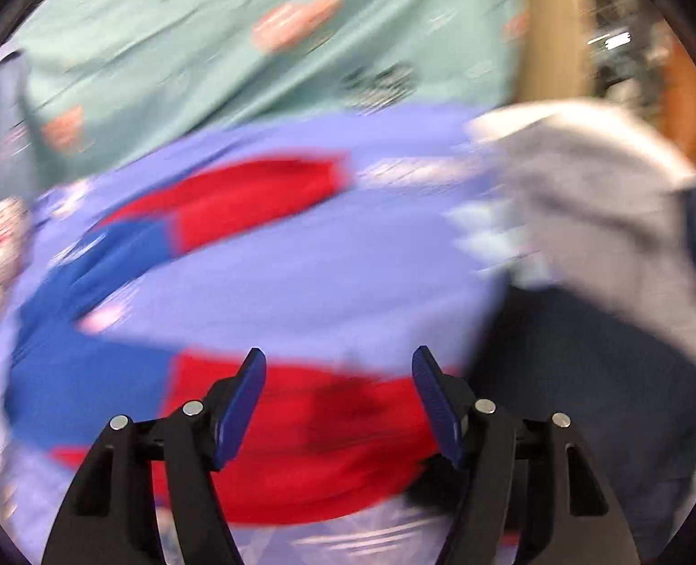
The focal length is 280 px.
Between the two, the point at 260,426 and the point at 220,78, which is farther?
the point at 220,78

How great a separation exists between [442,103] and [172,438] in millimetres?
585

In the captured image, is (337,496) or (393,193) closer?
(337,496)

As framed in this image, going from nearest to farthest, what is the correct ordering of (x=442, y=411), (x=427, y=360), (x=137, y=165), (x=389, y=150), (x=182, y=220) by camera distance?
(x=442, y=411) → (x=427, y=360) → (x=182, y=220) → (x=389, y=150) → (x=137, y=165)

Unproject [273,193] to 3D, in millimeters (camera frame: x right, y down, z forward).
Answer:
(-91, -110, 324)

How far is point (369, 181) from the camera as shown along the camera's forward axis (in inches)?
13.40

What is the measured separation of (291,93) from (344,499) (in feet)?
2.04

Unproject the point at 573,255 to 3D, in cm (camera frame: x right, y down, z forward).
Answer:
(26.8, -3.2, 25.1)

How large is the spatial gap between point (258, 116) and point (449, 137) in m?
0.36

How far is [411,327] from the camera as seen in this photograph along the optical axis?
22.4 centimetres

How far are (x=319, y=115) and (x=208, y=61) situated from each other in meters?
0.27

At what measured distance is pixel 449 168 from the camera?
357 millimetres

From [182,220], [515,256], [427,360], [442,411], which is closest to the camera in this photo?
[442,411]

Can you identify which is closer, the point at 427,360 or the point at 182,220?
the point at 427,360

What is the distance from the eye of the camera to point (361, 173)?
34.8 centimetres

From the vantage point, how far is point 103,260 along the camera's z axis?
28.0 cm

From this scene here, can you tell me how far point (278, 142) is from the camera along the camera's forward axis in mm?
388

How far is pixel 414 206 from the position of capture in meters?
0.31

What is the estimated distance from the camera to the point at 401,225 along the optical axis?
297mm

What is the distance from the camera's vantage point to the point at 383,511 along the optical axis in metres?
0.13

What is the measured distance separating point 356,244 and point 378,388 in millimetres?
148

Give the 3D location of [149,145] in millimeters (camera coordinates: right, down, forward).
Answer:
(-460, -322, 470)

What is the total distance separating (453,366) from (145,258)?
36.4cm
